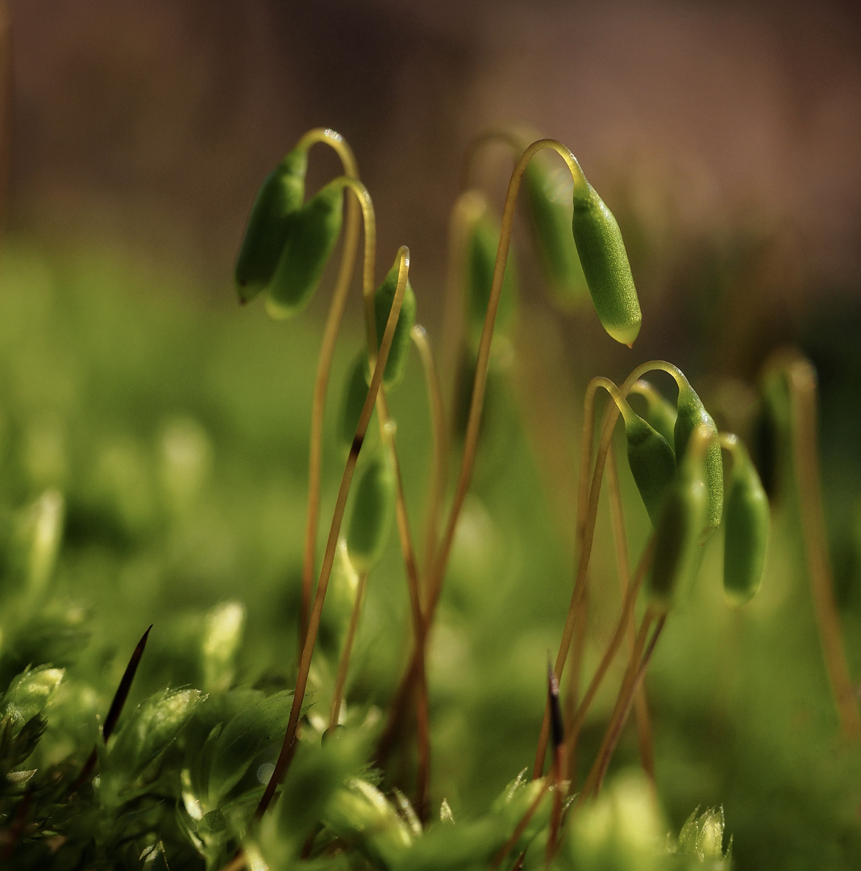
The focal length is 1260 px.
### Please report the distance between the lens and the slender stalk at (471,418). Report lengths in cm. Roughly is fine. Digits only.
3

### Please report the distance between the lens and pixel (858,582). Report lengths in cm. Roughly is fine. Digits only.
4

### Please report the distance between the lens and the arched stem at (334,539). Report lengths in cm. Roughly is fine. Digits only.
3

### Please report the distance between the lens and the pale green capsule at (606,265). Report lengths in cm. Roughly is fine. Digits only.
3

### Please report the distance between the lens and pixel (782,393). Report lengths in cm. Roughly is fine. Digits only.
3

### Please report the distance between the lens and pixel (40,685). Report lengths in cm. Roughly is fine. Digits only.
3

